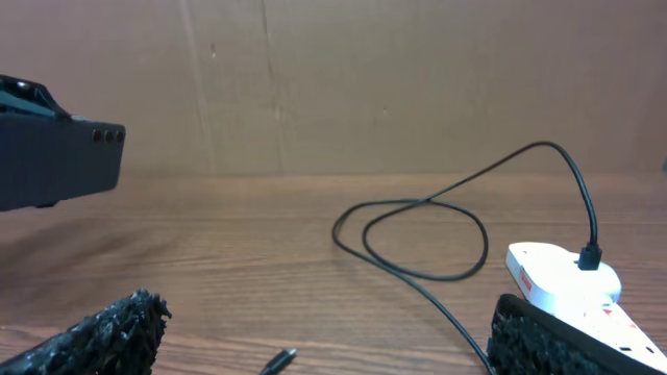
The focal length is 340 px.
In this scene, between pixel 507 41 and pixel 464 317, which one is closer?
pixel 464 317

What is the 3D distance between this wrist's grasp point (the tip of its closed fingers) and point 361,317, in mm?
247

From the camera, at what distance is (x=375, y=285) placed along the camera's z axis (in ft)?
1.182

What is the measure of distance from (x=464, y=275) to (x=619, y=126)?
42.5cm

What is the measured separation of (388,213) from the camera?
49.0cm

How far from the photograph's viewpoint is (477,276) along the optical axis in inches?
14.30

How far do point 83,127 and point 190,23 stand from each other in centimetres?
32.6

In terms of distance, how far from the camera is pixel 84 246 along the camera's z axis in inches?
18.36

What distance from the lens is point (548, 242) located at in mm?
409

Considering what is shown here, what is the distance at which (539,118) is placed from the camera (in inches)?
21.98

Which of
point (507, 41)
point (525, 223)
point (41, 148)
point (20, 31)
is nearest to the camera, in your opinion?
point (41, 148)

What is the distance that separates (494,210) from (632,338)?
9.64 inches

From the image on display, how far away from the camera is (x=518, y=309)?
84 mm

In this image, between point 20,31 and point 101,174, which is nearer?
point 101,174

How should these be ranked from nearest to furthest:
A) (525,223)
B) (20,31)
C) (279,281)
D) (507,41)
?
(279,281) < (525,223) < (507,41) < (20,31)

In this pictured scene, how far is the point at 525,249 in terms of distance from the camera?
35.8 centimetres

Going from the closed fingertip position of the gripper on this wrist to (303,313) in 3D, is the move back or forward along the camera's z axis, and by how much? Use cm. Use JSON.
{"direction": "forward", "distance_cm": 23.9}

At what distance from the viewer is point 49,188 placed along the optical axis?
0.295m

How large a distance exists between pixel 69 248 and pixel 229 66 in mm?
368

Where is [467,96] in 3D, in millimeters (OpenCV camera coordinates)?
(226, -148, 558)

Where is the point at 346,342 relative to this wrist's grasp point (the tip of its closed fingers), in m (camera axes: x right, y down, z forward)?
(0.014, 0.103, 0.204)

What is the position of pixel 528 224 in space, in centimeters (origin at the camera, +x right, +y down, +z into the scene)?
(26.3, 5.1, 44.6)

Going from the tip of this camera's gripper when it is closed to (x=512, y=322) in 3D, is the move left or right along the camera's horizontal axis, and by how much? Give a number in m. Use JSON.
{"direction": "right", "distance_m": 0.047}

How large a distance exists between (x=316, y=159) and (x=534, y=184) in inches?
14.64

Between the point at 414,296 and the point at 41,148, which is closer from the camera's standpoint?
the point at 41,148

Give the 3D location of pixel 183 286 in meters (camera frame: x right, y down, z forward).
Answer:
(-0.165, 0.113, 0.378)

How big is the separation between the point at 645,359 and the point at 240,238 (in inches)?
16.35
